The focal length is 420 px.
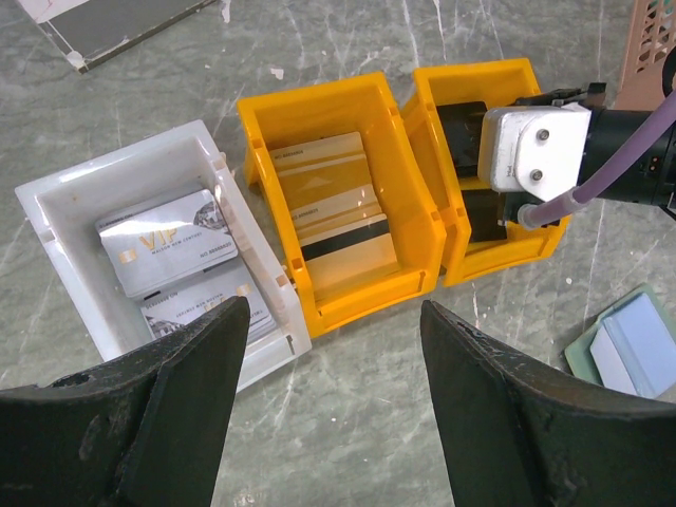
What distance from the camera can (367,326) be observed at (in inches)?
14.53

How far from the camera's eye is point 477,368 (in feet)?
0.283

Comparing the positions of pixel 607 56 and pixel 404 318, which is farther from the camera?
pixel 607 56

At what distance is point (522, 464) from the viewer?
0.215 ft

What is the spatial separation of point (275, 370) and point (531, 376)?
0.941 ft

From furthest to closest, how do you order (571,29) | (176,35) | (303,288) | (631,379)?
(571,29) > (631,379) > (176,35) > (303,288)

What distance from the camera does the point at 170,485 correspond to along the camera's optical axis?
0.270 ft

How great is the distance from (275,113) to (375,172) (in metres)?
0.108

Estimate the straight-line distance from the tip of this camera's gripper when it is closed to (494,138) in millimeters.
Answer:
131

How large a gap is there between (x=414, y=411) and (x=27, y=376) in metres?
0.306

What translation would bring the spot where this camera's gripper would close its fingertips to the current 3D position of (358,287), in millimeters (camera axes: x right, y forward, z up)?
(16, 183, -7)

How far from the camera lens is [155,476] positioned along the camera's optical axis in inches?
2.98

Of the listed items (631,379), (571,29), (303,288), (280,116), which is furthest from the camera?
(571,29)

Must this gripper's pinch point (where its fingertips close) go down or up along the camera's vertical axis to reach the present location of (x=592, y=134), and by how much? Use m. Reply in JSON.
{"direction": "up", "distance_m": 0.090}

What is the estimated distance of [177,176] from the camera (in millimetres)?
314

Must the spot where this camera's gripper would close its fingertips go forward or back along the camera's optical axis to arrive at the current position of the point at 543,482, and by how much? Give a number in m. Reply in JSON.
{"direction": "back", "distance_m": 0.086}

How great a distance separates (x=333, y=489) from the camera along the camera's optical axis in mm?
339

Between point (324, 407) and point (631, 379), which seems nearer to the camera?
point (324, 407)

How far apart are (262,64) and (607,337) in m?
0.441

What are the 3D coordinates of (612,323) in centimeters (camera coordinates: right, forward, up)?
(29.0, 43.1, -7.1)

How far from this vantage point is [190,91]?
36.1 cm

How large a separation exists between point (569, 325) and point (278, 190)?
336 mm

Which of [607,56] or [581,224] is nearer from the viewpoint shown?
[581,224]

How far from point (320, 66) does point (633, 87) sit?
372mm

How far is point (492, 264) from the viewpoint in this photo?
0.372m

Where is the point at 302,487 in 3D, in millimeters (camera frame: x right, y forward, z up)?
(-28, 333, -188)

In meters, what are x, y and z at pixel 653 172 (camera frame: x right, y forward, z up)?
(0.186, 0.240, 0.049)
